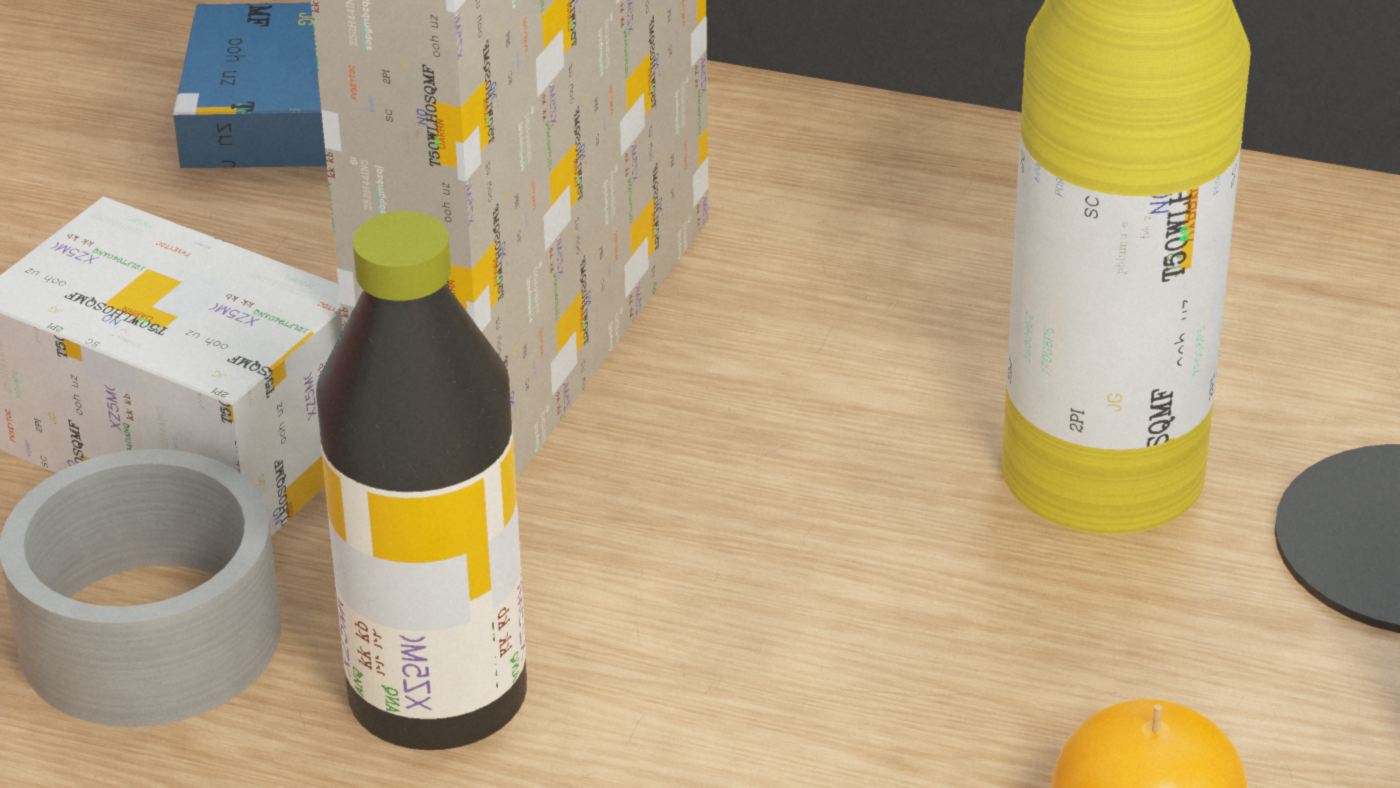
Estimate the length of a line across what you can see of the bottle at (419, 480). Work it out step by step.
Physical span ≈ 6.2 cm
Edge pixels: (325, 486), (514, 474)
Span in pixels = √((514 - 325)² + (486 - 474)²) = 189 px
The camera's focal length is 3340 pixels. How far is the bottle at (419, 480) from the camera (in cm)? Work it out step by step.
Distance from the camera = focal length · physical span / span in pixels = 3340 · 6.2 / 189 = 109.6 cm
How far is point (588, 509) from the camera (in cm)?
123.6
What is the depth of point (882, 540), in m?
1.220
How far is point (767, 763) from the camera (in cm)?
113.0
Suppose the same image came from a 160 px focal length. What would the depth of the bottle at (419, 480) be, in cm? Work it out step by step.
Distance from the camera = focal length · physical span / span in pixels = 160 · 6.2 / 189 = 5.2 cm
